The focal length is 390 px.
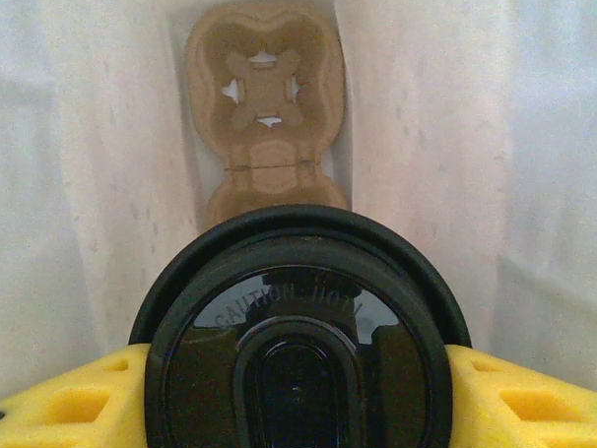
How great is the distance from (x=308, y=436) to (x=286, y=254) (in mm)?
42

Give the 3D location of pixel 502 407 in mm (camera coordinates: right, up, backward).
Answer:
(35, -32, -66)

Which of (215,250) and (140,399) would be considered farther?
(215,250)

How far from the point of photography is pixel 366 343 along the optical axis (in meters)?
0.087

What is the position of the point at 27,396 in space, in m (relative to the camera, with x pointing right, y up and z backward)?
(-0.049, -0.031, -0.069)

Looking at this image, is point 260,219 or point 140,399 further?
point 260,219

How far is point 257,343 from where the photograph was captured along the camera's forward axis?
8.6 cm

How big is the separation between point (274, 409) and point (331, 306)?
27mm

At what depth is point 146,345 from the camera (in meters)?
0.090

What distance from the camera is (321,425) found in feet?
0.287

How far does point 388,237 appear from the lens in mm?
101

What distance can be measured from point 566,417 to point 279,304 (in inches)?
2.26

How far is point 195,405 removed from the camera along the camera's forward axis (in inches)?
3.28

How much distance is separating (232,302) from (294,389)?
2.5 centimetres

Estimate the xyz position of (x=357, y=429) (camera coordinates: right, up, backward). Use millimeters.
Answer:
(13, -47, -87)

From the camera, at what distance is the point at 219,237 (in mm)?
99

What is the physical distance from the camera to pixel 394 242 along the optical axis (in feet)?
0.331

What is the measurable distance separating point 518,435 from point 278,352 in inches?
1.89

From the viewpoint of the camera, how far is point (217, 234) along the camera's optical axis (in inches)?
3.90
